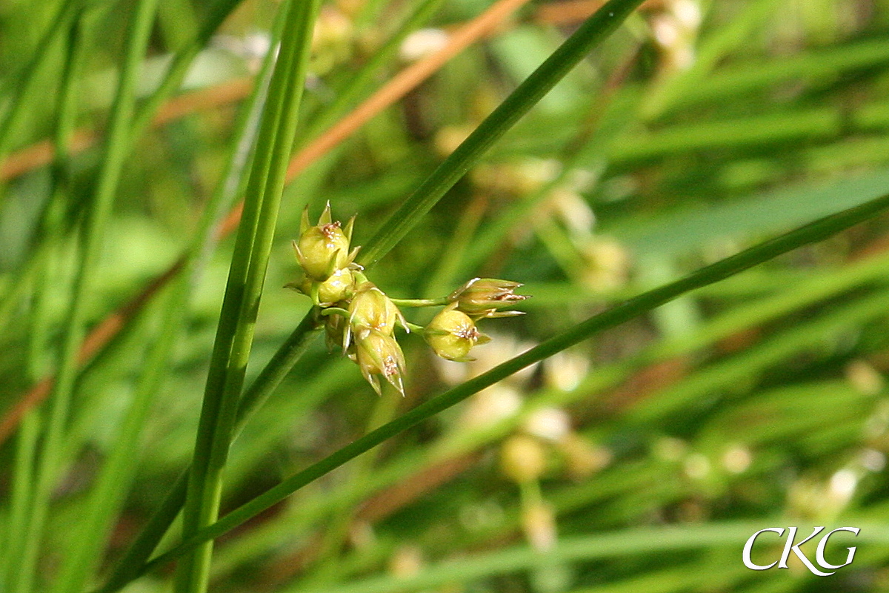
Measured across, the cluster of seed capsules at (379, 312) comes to 0.013 metres.
